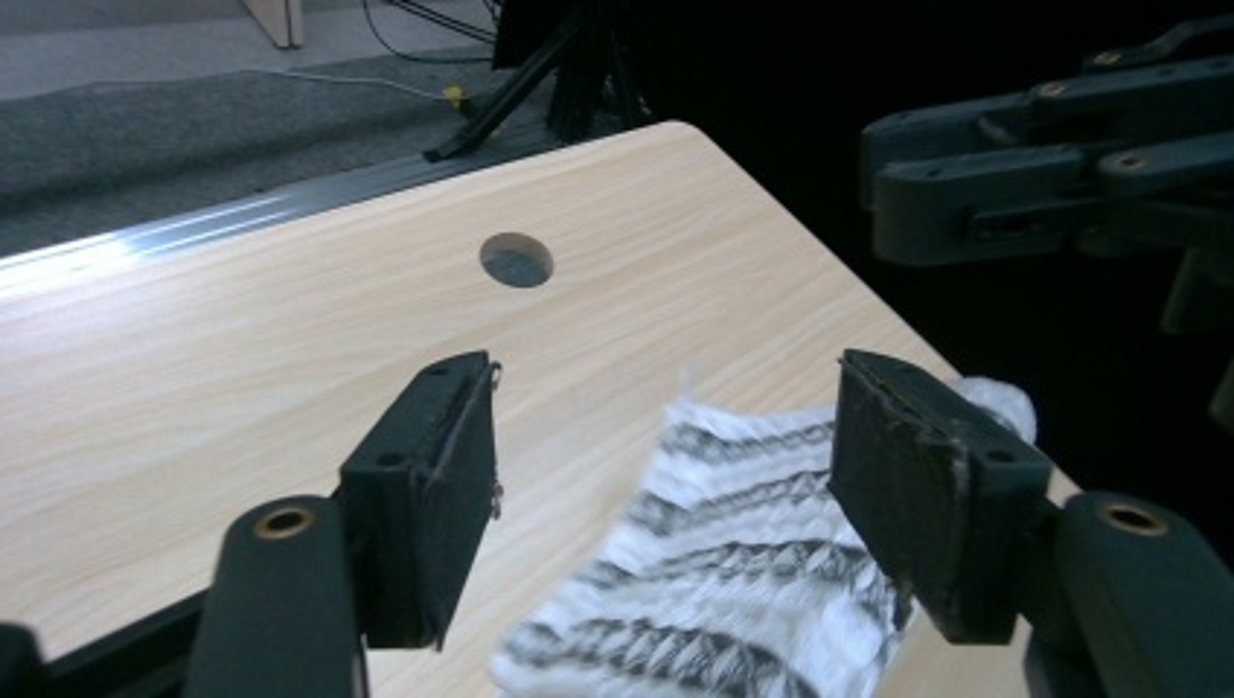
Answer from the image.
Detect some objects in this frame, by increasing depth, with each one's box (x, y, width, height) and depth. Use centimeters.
- striped white cloth: [489, 378, 547, 320], 32.2 cm
- black tripod: [425, 0, 221, 163], 132.4 cm

